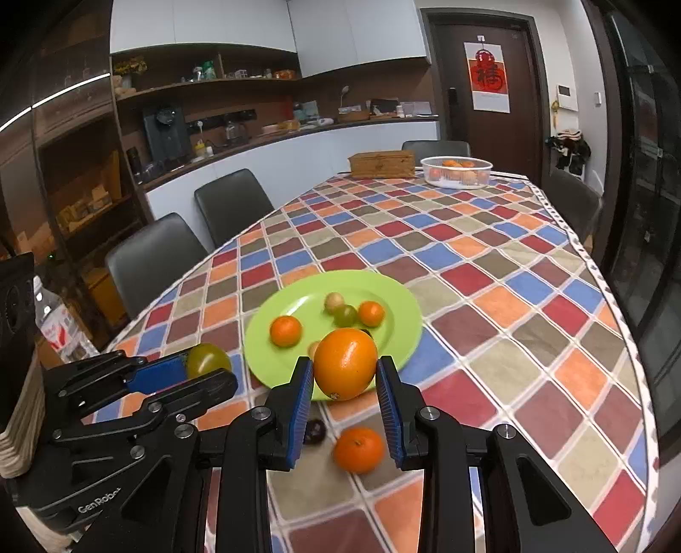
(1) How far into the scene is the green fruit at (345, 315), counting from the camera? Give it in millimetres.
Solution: 319 mm
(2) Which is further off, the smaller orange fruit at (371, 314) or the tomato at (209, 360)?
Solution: the smaller orange fruit
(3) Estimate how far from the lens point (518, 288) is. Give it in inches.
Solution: 13.2 in
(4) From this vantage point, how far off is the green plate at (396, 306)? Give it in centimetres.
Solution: 32.7 cm
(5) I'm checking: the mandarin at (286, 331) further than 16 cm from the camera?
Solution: yes
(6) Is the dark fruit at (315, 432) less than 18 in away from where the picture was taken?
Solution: yes
